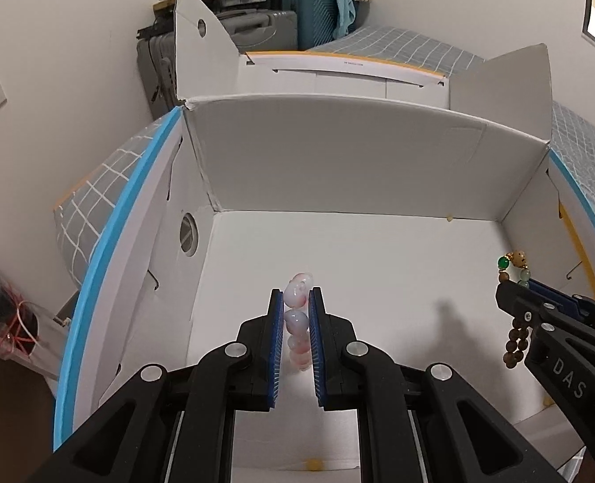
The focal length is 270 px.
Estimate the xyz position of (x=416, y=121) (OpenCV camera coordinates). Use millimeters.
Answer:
(90, -90, 177)

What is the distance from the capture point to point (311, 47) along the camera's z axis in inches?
30.03

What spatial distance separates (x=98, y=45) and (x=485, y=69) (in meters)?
0.858

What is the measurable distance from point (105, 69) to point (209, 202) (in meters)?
0.666

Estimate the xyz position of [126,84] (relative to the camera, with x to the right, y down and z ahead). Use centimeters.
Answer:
(-49.5, -45.3, 57.6)

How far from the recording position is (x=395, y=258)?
0.235m

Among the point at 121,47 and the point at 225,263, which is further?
the point at 121,47

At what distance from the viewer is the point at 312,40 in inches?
29.35

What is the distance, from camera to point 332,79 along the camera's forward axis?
14.06 inches

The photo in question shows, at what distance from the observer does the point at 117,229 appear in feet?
0.351

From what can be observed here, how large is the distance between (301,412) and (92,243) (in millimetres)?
274

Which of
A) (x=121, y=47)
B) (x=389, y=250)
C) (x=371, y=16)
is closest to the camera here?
(x=389, y=250)

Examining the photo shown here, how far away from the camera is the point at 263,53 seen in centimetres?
34.5

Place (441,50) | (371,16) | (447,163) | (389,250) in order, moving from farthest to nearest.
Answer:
1. (371,16)
2. (441,50)
3. (389,250)
4. (447,163)

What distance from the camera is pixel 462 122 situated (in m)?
0.171

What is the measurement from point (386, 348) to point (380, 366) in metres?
0.135

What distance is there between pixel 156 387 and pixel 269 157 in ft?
0.611

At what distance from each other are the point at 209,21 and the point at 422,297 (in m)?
0.336

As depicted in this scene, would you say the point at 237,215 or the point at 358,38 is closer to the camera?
the point at 237,215

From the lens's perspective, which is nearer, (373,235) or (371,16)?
(373,235)

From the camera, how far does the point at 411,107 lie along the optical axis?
0.168 metres

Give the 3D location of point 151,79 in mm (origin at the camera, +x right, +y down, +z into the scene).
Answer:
(-403, -443, 572)

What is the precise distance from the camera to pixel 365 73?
1.155 feet
